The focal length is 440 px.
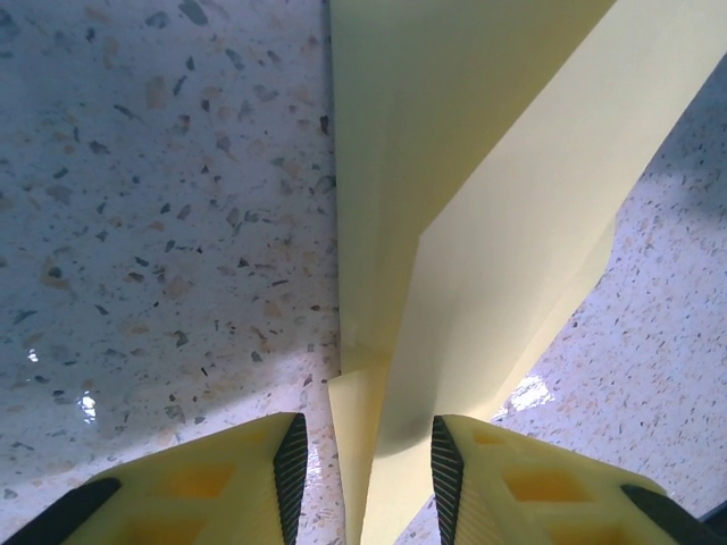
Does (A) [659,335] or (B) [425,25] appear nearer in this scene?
(B) [425,25]

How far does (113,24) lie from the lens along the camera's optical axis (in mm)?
69

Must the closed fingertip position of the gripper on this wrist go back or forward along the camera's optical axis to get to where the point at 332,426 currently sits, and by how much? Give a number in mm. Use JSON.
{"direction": "forward", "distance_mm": 25}

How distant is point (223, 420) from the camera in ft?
0.34

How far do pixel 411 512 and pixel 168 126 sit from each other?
127mm

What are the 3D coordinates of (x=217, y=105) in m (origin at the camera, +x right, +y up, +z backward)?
(-0.026, 0.030, -0.080)

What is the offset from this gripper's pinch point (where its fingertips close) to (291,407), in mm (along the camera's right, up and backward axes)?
(-19, 1, -16)

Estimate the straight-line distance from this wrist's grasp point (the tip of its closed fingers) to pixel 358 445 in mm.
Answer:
24

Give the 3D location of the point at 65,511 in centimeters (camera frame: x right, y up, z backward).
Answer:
(-3.8, -3.0, -5.5)

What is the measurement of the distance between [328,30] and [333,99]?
12 millimetres

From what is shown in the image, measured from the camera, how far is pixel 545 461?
0.07 meters

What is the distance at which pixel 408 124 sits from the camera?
8.3 centimetres

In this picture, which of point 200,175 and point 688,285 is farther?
point 688,285

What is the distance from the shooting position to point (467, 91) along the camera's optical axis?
0.244ft

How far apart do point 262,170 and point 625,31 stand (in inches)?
2.55

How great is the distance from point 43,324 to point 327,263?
5.5 centimetres

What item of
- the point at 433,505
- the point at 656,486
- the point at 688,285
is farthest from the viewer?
the point at 688,285

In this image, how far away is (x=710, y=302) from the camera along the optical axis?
18.3 cm

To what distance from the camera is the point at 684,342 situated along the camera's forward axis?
18.6cm

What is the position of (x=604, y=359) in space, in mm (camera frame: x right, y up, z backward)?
(90, -33, -164)

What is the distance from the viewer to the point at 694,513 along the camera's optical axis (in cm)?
26.4

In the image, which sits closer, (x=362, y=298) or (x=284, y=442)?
(x=284, y=442)

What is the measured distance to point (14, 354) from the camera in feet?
0.26

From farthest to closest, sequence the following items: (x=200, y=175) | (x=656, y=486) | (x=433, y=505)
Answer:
1. (x=433, y=505)
2. (x=200, y=175)
3. (x=656, y=486)

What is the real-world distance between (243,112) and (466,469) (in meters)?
0.07

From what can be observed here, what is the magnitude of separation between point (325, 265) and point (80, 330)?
50mm

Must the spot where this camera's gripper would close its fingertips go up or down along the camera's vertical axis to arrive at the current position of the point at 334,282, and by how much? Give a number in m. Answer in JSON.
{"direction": "up", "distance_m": 0.032}
